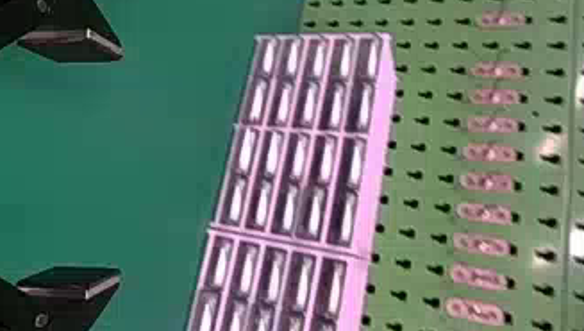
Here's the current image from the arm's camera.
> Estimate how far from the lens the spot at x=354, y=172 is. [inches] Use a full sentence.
The spot at x=354, y=172 lies at roughly 20.7 in from the camera.
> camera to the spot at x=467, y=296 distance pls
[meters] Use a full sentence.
The spot at x=467, y=296 lies at roughly 0.576 m from the camera.
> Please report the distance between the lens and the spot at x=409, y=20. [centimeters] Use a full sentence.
The range from the camera to the spot at x=409, y=20 is 73.4 cm.
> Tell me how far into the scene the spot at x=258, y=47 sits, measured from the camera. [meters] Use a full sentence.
The spot at x=258, y=47 sits 0.643 m from the camera.
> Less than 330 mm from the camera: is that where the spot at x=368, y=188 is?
no
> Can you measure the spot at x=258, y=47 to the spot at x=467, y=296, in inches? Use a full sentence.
The segment joining the spot at x=258, y=47 and the spot at x=467, y=296 has a length of 20.1 in.
